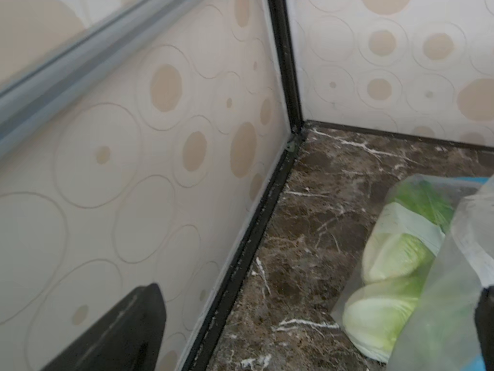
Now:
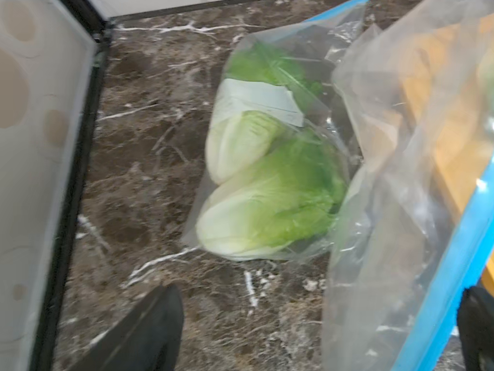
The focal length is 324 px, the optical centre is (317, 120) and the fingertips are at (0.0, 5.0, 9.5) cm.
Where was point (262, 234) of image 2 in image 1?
[396, 342]
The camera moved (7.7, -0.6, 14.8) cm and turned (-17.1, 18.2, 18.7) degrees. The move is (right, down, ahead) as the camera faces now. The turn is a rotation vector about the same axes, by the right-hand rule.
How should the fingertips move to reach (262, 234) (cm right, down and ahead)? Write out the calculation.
Match in image 1: (396, 342)
Lens distortion: small
Corrected for the turn = (396, 342) rotated by (17.1, -18.2, -18.7) degrees = (331, 201)
Disparity in x = 331 - 262 = 69 px
Pixels from centre = 331 - 317 = 14 px
Depth = (focal length * move right - pixels from centre * move ahead) / disparity = (324 * 7.7 - 14 * 14.8) / 69 = (2494.8 - 207.2) / 69 = 2287.6 / 69 = 33.2 cm
Right of the camera ≈ -5.6 cm
Down from the camera ≈ 11.0 cm
From the fingertips = (right, down, depth) - fingertips = (-5.6, 11.0, 33.2) - (0.0, 5.0, 9.5) = (-5.6, 6.0, 23.7) cm
Between the fingers? no
